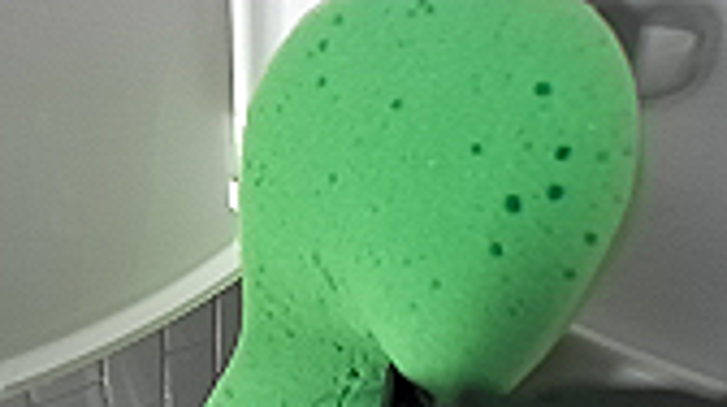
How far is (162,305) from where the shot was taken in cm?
23.1

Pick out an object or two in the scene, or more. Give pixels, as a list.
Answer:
- sponge (434, 197)

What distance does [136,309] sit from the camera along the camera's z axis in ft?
0.751

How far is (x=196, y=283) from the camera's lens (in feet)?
0.775

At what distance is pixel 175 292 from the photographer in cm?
23.5
